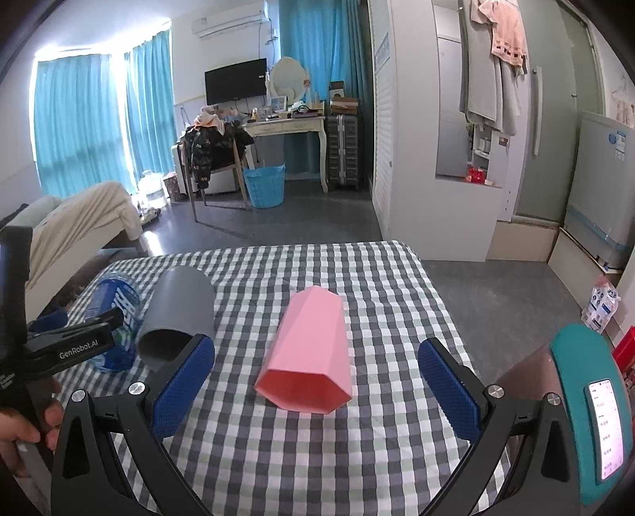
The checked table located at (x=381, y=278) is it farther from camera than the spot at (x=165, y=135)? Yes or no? No
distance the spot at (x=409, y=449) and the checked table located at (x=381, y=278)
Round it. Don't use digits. Twenty-one centimetres
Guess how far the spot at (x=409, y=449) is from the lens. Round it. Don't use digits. Fourteen centimetres
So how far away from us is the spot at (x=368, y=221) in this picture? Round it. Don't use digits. One hundred sixty-six centimetres
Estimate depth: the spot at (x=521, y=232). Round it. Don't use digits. One hundred five centimetres
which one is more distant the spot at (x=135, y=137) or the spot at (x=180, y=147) The spot at (x=135, y=137)
